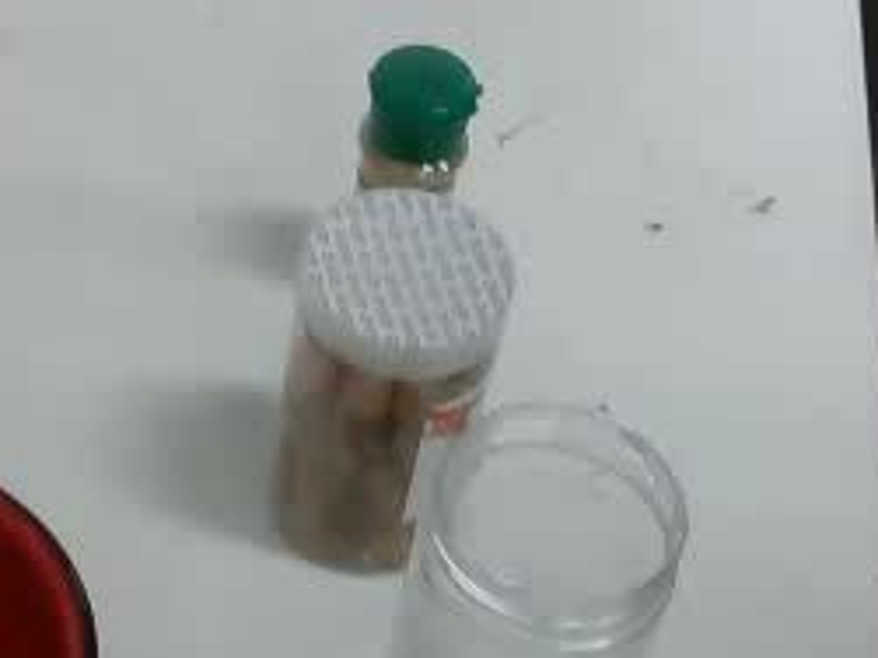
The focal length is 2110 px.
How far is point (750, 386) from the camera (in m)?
0.77
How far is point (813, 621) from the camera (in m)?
0.71
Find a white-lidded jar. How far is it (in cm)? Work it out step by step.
Pixel: (404, 274)
Edge pixels: (292, 357), (472, 402)
Apparent span = √((472 − 292)² + (402 − 357)²) = 186 px
Physical span ≈ 5.7 cm
Depth = focal length × physical span ÷ apparent span = 2110 × 5.7 ÷ 186 = 64.7 cm
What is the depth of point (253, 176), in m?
0.81
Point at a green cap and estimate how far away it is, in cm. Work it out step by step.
Pixel: (421, 85)
Edge pixels: (421, 163), (428, 48)
Apparent span = √((428 − 421)² + (163 − 48)²) = 115 px
Physical span ≈ 3.8 cm
Depth = focal length × physical span ÷ apparent span = 2110 × 3.8 ÷ 115 = 69.7 cm
